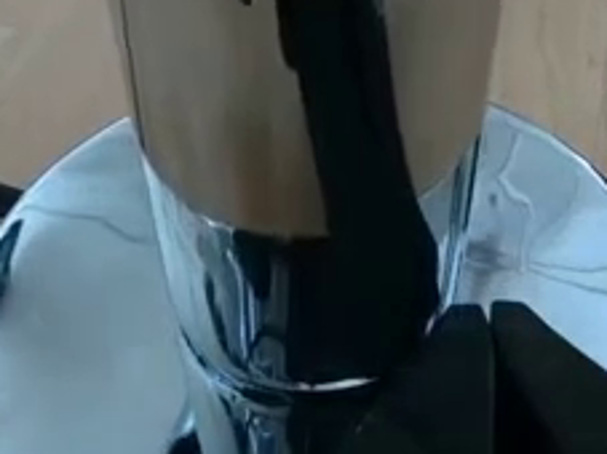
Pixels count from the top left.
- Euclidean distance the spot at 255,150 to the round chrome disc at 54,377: 61 millimetres
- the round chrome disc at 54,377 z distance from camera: 130 millimetres
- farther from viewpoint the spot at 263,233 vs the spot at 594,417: The spot at 263,233
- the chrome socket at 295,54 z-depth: 78 millimetres
